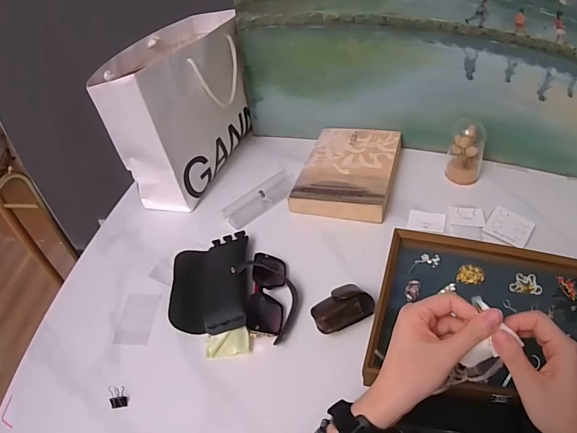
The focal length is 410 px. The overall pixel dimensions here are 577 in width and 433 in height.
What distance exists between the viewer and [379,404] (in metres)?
0.323

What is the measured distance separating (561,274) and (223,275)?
0.545 m

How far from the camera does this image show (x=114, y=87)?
0.660 m

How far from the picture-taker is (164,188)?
31.44 inches

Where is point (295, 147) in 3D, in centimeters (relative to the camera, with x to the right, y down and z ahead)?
(1.3, -15.5, 91.2)

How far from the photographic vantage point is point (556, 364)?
0.275 meters

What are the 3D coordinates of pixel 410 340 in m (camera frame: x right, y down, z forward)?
(0.106, 0.107, 0.335)

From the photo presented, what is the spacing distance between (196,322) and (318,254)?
225 mm

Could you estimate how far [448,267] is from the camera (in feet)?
1.928

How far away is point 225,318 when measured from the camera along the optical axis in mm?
596

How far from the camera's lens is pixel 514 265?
57.3 cm

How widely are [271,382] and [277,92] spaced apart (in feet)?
2.062

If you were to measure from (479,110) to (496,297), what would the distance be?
16.22 inches

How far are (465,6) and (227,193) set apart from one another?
0.581 m

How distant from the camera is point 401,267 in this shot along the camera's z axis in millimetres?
601

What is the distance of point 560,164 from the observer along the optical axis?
741 millimetres

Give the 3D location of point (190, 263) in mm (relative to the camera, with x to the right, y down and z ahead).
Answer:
(-165, 74, 672)
